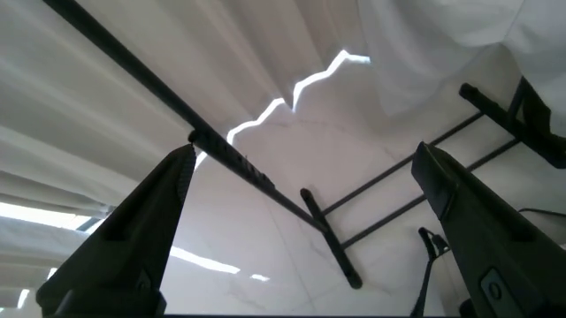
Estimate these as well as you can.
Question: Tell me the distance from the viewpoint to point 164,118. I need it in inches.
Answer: Estimated at 47.7 in.

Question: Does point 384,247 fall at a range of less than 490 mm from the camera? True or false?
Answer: false

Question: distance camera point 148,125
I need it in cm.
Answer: Maybe 122.1 cm.

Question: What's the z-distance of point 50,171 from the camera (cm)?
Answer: About 119.0 cm from the camera.

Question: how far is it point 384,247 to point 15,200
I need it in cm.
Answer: 151.0 cm or so.

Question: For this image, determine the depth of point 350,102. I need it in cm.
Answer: It's 127.1 cm away.

